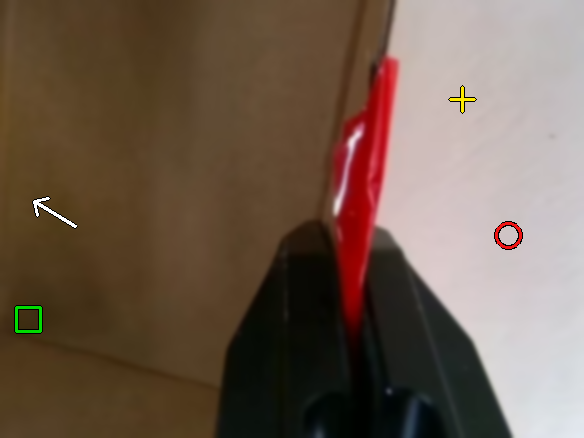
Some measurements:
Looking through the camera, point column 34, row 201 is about 17.6 cm away.
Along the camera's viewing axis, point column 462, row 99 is 16.2 cm out.
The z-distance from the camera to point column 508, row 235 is 16.7 cm.
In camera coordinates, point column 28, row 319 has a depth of 18.6 cm.
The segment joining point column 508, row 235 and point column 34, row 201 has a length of 16.6 cm.
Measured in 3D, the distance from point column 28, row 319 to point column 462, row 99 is 17.5 cm.
